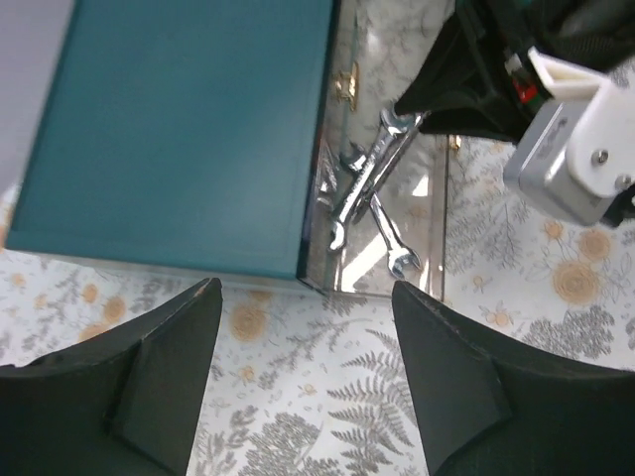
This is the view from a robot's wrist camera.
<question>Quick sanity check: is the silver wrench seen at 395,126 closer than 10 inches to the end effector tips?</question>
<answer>no</answer>
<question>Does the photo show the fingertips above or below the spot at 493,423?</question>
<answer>above</answer>
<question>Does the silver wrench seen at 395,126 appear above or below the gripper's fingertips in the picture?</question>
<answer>above</answer>
